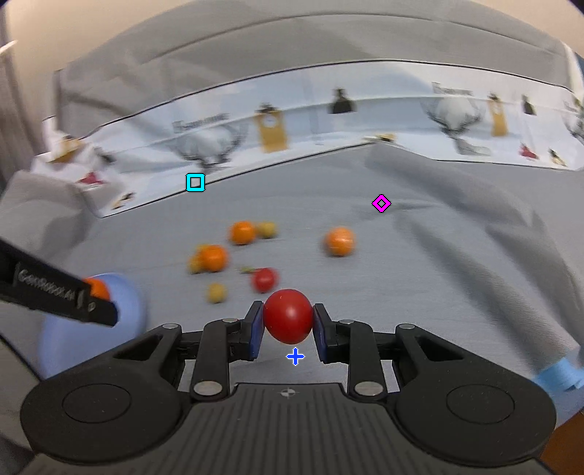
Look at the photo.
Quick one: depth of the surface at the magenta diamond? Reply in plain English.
Roughly 424 mm.
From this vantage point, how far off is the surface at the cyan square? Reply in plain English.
Looks like 543 mm.
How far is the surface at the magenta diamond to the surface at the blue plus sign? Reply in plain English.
They're about 280 mm apart.
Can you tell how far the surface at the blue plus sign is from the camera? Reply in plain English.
Estimated at 268 mm.
